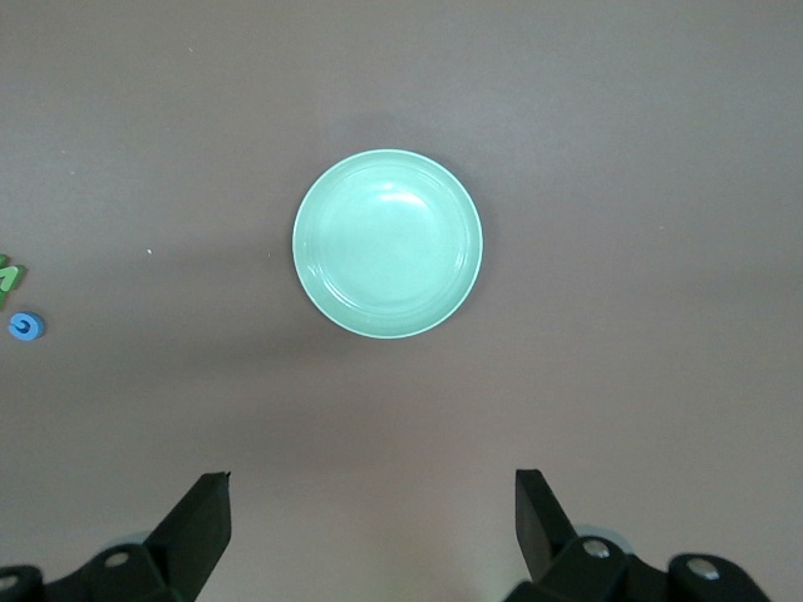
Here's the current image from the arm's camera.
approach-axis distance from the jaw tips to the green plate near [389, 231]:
37.6 centimetres
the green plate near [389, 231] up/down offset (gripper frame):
9.4 centimetres up
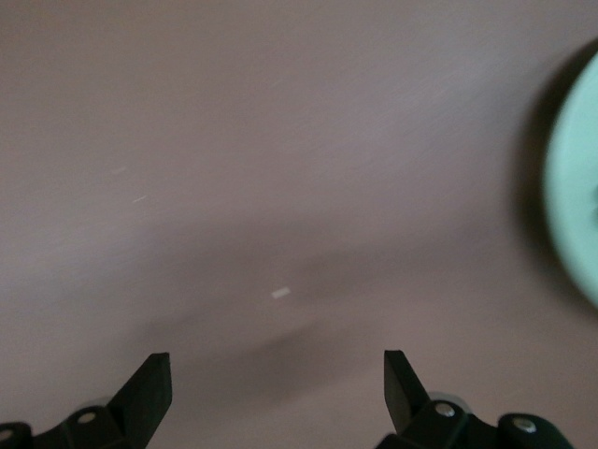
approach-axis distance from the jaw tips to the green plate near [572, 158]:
6.2 centimetres
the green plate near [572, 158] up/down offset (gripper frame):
9.4 centimetres up
